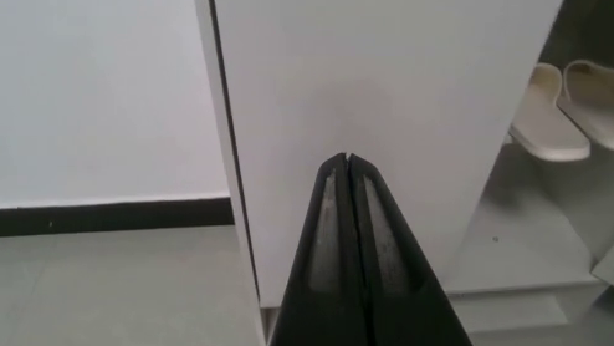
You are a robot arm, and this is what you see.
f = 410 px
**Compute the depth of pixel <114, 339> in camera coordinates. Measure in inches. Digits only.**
26.5

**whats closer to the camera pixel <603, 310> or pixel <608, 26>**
pixel <608, 26>

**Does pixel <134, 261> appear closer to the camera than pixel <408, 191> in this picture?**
No.

